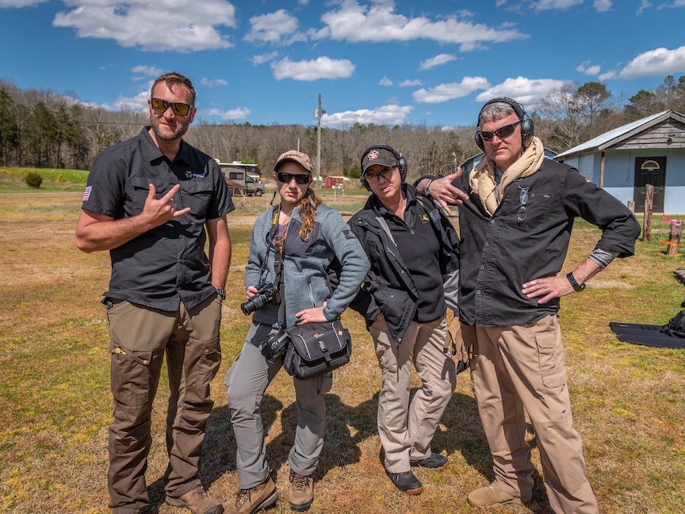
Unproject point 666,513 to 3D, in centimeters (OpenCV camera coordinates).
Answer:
(196, 156, 283)

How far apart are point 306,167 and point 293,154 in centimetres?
11

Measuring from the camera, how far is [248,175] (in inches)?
1579

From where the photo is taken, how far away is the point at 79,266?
436 inches

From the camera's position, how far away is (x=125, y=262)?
2.53 meters

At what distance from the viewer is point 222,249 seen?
3.01m

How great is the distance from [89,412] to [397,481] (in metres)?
2.93

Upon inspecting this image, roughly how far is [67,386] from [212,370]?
9.53 feet

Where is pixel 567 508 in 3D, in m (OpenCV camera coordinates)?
(1.21, 1.35, 2.50)

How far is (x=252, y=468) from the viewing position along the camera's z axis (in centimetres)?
279

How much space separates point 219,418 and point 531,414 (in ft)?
8.98

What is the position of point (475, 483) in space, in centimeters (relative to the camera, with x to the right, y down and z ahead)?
(91, 156, 321)

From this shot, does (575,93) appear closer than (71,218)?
No

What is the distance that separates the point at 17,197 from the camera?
3194 centimetres

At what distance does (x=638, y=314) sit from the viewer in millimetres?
7114

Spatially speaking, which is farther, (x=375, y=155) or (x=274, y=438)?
(x=274, y=438)

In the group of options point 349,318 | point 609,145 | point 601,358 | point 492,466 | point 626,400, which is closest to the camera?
point 492,466

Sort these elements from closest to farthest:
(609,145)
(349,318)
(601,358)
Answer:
(601,358) → (349,318) → (609,145)

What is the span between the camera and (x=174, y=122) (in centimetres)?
259

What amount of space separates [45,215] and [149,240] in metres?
23.5

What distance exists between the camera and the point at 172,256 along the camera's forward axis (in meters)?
2.58

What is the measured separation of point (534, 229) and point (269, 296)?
151 cm

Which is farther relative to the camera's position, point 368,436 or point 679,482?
point 368,436
